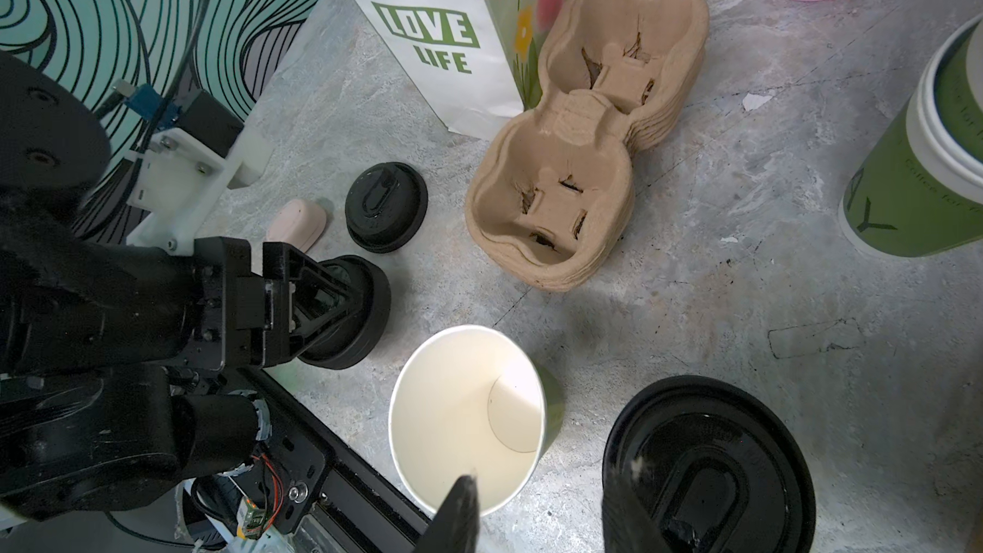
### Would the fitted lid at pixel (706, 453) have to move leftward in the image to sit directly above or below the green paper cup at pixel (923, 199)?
No

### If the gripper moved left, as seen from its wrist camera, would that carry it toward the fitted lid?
No

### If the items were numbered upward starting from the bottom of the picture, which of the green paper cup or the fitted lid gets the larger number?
The green paper cup

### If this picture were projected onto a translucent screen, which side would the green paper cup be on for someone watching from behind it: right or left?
Left

